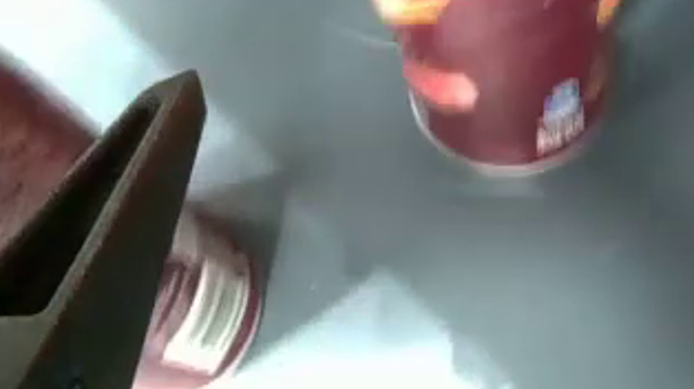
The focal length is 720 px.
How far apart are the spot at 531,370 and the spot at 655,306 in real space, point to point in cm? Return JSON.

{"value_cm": 4.4}

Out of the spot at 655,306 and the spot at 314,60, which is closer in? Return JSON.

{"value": "spot at 655,306"}

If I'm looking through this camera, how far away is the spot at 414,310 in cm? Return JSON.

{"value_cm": 23.4}

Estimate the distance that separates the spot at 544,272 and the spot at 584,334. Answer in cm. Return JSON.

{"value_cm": 2.2}

